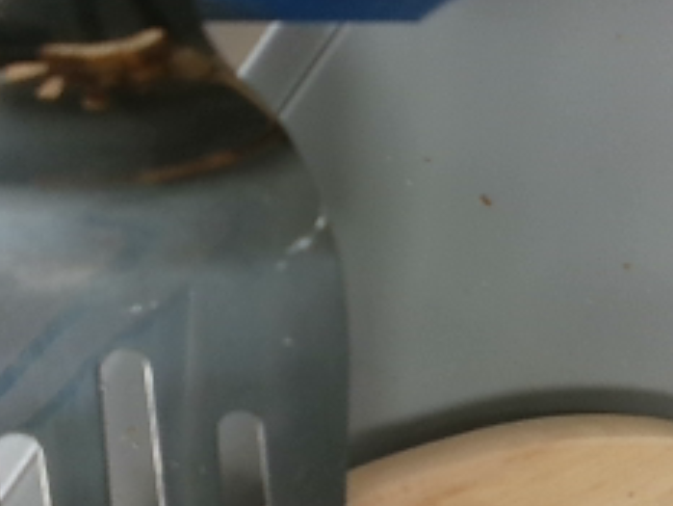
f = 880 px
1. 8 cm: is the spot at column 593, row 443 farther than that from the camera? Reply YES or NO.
YES
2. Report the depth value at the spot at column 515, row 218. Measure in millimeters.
about 155 mm
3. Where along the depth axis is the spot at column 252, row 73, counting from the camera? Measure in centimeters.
about 13.8 cm
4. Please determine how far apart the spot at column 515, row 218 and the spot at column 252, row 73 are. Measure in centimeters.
about 5.3 cm
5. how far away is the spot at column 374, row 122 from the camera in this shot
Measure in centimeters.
about 14.4 cm
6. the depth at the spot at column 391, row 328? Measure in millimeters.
about 157 mm
